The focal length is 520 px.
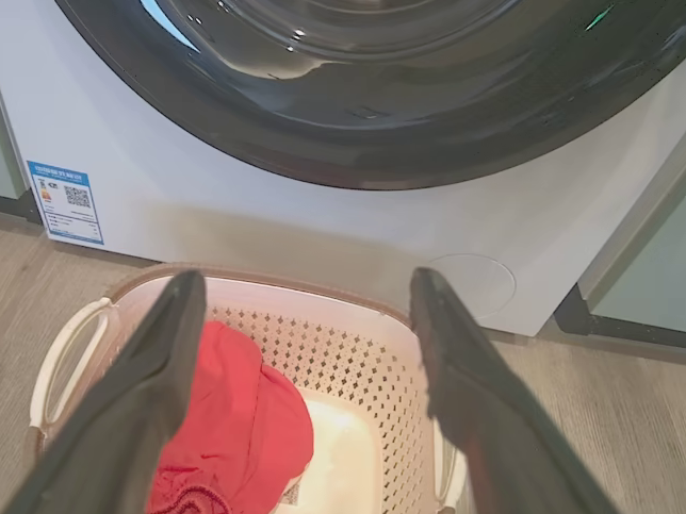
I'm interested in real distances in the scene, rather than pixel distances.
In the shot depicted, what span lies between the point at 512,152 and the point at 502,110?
3.6 centimetres

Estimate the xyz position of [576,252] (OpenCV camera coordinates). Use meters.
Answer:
(0.230, -0.005, 0.525)

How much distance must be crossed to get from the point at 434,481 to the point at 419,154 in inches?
9.52

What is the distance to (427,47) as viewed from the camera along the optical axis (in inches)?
14.86

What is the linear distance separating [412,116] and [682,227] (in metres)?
0.288

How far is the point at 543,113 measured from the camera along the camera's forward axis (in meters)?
0.372

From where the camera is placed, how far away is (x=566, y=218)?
0.493m

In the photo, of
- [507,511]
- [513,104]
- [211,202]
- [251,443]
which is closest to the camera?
[507,511]

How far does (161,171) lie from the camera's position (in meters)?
0.512

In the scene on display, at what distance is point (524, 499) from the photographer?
64 millimetres

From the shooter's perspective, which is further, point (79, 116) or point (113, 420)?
point (79, 116)

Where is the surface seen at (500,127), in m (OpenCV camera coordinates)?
(0.115, -0.096, 0.385)

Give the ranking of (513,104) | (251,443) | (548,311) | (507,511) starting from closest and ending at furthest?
(507,511) → (513,104) → (251,443) → (548,311)

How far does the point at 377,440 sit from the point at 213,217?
0.278m

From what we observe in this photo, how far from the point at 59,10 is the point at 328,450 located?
456mm

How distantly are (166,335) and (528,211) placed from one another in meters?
0.457

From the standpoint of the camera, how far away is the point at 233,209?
1.763 feet

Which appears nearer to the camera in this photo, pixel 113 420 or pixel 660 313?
pixel 113 420

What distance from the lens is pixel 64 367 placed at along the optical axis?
0.396m

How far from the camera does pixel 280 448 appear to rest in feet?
1.526

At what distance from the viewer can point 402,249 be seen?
55.0cm

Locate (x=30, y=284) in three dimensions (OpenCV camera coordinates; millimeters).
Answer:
(-367, 33, 605)

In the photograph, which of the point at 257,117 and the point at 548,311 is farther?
the point at 548,311
